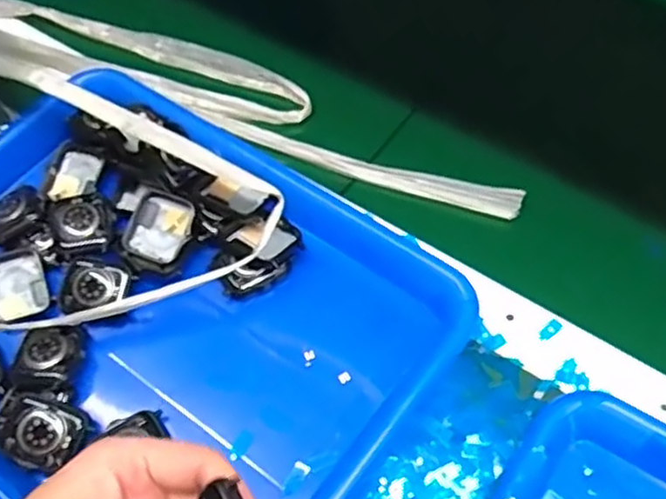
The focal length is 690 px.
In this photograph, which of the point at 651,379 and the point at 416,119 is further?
the point at 416,119

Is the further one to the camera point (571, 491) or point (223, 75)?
point (223, 75)

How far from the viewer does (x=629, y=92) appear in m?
0.64

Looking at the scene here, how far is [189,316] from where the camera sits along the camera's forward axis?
1.401 ft

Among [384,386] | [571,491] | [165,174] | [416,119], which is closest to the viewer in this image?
[571,491]

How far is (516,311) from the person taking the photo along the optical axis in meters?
0.41

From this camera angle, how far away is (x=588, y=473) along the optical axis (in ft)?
1.16

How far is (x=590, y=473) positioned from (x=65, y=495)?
25.5 centimetres

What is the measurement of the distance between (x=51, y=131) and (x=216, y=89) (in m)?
0.12

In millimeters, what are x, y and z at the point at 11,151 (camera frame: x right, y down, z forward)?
(-215, -64, 481)

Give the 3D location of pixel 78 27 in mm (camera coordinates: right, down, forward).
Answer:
(-200, -174, 570)

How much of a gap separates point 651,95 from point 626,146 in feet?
0.17

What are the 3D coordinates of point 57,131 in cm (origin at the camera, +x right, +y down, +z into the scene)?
(-18.6, -7.9, 48.6)

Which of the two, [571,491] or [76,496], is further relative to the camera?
[571,491]

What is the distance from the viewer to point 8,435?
372mm

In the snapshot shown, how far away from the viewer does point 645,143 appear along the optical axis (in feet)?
2.17

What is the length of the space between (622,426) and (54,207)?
0.36 m

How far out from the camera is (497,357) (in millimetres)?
398

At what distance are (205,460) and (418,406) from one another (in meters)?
0.14

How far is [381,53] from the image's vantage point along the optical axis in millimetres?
627

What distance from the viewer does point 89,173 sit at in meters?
0.48

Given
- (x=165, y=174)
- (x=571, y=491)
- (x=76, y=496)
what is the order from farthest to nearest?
1. (x=165, y=174)
2. (x=571, y=491)
3. (x=76, y=496)

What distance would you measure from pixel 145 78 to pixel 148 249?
150 millimetres
